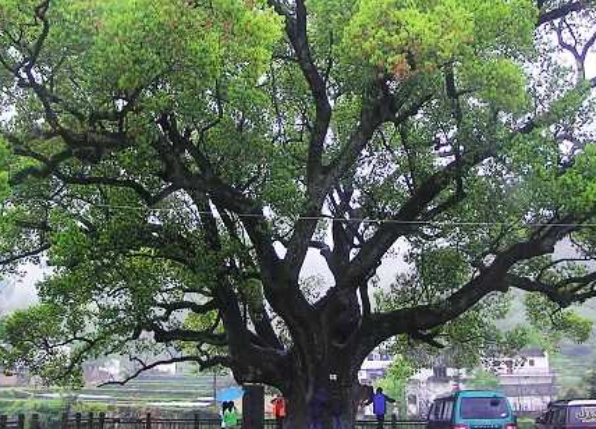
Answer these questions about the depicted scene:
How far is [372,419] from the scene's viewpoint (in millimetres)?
28142

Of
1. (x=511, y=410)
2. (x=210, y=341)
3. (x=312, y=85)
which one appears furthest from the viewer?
(x=210, y=341)

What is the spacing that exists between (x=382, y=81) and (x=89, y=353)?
12.7 m

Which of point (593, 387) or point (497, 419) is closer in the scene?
point (497, 419)

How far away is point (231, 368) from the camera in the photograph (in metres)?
23.7

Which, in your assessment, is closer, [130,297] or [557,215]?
[557,215]

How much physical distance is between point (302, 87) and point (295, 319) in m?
6.45

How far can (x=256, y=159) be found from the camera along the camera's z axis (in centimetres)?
1981

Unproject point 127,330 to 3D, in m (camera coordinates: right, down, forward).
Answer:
(-4.91, 3.34, 21.92)

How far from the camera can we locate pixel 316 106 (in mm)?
19962

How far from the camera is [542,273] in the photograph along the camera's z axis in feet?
73.8

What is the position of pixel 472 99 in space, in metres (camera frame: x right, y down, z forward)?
(4.37, -2.88, 19.07)

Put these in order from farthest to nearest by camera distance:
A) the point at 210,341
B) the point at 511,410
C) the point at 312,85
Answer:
the point at 210,341 → the point at 312,85 → the point at 511,410

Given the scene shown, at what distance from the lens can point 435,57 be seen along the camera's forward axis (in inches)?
609

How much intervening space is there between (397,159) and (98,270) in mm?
9084

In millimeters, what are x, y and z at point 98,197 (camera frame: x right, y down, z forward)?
(-5638, -492, 21252)

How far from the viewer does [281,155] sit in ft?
66.3

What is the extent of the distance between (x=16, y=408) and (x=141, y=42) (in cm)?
4443

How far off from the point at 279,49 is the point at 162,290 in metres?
7.54

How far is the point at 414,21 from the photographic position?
14643 mm

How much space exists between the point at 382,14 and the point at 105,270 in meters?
9.82

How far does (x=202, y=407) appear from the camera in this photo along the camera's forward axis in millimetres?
50906

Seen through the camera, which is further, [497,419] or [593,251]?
[593,251]
